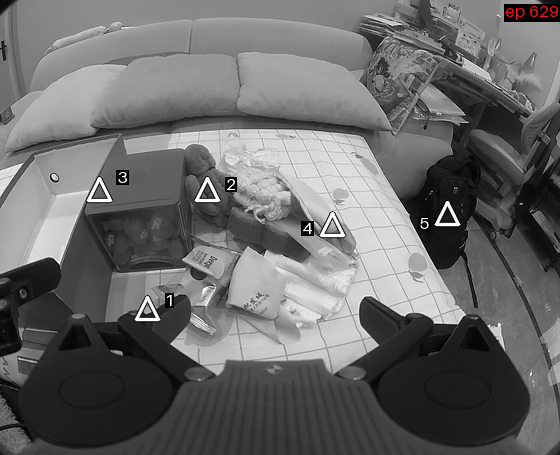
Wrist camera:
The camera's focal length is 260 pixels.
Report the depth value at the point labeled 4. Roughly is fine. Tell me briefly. Approximately 324mm.
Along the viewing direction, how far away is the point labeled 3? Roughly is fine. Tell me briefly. Depth: 265mm.
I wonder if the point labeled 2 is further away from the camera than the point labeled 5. No.
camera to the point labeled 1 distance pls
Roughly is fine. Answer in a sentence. It's roughly 302mm from the lens.
